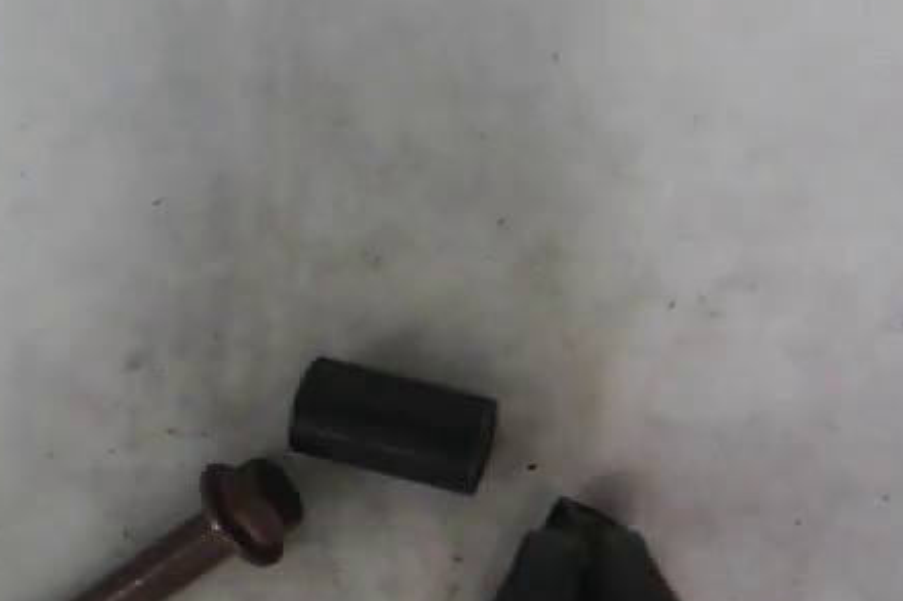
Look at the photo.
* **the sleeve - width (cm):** 1.7
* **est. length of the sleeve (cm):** 3.6
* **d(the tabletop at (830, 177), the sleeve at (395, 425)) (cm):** 9.5
